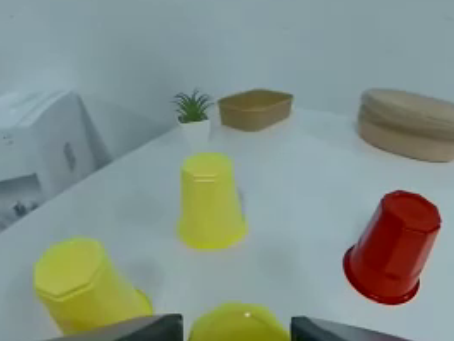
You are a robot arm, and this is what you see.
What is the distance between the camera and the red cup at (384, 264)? Roughly 184 mm
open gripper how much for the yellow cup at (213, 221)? Roughly 53 mm
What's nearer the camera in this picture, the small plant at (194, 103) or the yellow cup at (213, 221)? The yellow cup
